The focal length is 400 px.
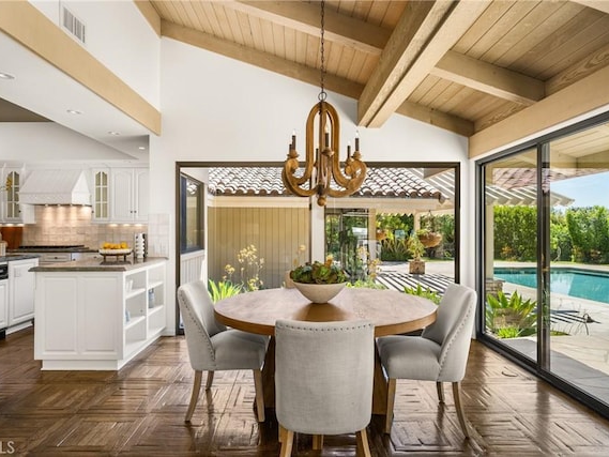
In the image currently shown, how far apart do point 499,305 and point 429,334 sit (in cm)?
169

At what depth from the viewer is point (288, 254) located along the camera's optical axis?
16.2 ft

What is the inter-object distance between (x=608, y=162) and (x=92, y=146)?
6280mm

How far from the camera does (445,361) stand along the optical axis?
2492 millimetres

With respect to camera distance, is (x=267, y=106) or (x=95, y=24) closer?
(x=95, y=24)

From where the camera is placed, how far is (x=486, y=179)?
4603 millimetres

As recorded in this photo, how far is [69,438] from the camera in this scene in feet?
7.97

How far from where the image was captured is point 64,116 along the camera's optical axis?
3.83m

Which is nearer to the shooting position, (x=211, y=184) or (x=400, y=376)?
(x=400, y=376)

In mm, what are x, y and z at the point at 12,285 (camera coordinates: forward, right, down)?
(4593, -3402, 661)

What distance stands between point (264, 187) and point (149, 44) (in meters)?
2.03

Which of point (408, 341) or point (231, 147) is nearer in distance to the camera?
point (408, 341)

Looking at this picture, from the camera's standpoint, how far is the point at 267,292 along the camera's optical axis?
10.6 feet

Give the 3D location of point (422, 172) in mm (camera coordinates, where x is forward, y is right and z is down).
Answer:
(4870, 1408, -667)

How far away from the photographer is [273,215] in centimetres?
495

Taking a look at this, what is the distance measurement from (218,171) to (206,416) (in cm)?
302

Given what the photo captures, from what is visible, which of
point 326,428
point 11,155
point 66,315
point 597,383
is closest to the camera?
point 326,428

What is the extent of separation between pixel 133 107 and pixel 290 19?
1.74 meters

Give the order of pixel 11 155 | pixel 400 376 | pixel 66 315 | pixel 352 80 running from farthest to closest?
pixel 11 155 > pixel 352 80 > pixel 66 315 > pixel 400 376

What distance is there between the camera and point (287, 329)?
6.07 ft

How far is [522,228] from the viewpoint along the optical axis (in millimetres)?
3898

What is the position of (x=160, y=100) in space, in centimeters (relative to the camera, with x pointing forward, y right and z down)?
(466, -169, -150)

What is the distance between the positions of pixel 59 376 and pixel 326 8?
3813 millimetres
